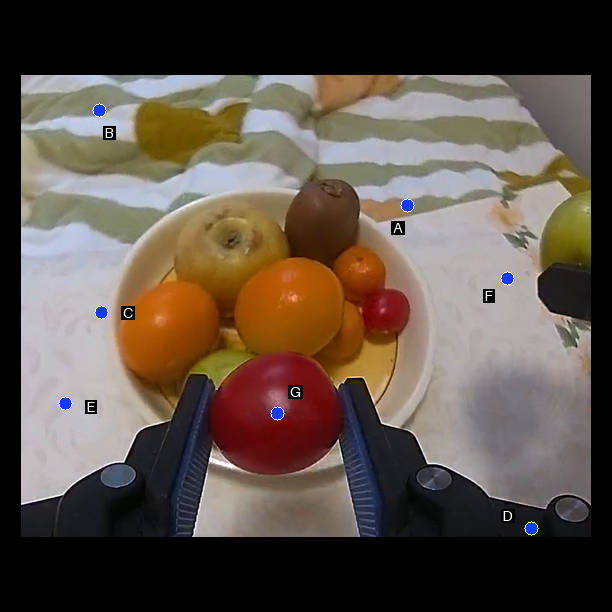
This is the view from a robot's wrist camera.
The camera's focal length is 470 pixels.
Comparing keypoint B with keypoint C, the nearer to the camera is keypoint C.
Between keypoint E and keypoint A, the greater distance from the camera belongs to keypoint A.
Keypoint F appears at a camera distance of 35.9 cm.
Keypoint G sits 10.5 cm from the camera.
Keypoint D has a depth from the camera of 6.7 cm.
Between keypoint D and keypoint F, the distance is 32.3 cm.
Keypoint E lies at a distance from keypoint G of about 21.1 cm.
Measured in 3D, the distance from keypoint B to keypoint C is 50.8 cm.
